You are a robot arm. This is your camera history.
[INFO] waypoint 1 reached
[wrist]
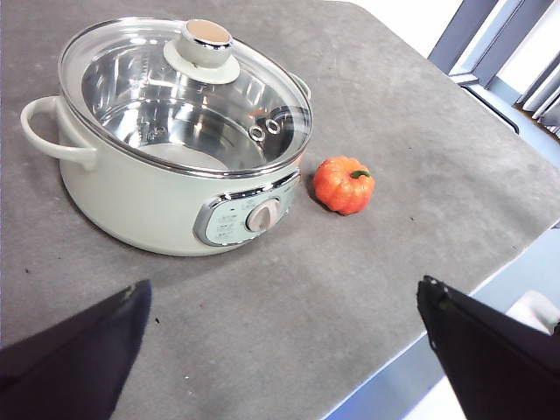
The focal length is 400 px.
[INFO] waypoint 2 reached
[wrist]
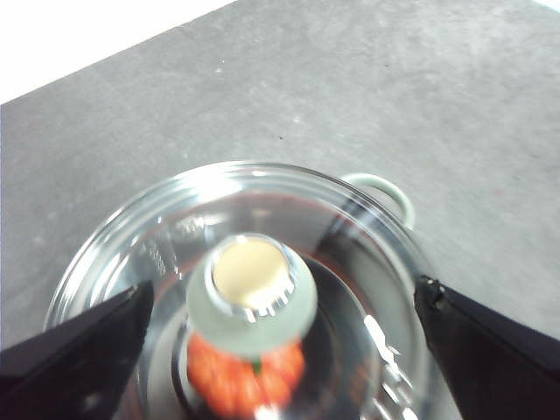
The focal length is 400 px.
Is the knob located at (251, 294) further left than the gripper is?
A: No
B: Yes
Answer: B: Yes
